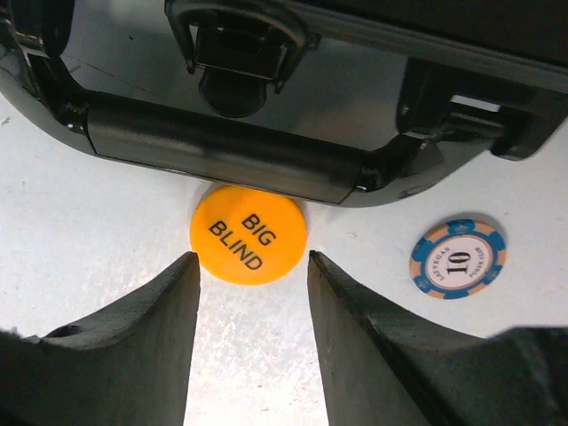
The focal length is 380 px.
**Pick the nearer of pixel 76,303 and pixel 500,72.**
Pixel 500,72

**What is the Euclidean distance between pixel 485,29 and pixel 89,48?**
4.7 inches

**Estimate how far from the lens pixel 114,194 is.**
5.9 inches

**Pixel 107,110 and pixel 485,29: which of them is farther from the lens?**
Pixel 107,110

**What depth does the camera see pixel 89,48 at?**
5.0 inches

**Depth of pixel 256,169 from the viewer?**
5.0 inches

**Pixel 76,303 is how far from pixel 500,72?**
7.3 inches

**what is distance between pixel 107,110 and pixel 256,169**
2.0 inches

